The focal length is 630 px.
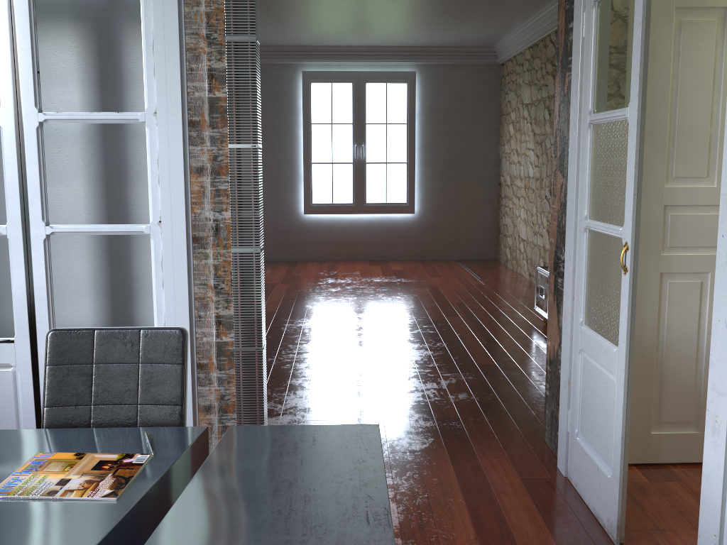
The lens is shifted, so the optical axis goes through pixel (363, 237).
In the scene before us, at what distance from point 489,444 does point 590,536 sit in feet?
2.70

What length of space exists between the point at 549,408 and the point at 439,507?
856 mm

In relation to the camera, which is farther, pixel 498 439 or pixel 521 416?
pixel 521 416

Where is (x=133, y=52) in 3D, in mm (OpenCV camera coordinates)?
(-993, -796, 2710)

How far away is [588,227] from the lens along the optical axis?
2.60 meters

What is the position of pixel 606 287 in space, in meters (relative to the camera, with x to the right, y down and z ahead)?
(0.95, 0.20, 2.45)

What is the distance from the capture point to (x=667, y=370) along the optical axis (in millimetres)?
2904

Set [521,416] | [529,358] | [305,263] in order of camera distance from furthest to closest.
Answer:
[305,263]
[529,358]
[521,416]

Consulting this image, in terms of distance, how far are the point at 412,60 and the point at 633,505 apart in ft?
23.3

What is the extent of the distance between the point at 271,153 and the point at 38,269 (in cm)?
658

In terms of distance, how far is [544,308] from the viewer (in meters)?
5.32

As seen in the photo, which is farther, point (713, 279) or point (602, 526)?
point (713, 279)

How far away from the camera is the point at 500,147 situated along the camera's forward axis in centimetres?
895

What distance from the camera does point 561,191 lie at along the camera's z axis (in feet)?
9.68

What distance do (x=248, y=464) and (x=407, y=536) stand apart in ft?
3.56

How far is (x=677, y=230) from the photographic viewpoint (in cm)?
283

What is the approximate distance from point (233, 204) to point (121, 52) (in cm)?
90

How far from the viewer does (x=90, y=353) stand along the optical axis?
75.8 inches

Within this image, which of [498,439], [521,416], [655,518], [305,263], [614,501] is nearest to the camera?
[614,501]

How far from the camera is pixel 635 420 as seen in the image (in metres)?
2.93

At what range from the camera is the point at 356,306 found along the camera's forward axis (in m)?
6.21

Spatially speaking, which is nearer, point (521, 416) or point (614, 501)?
point (614, 501)

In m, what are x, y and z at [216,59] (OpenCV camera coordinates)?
(-0.55, -0.67, 2.37)
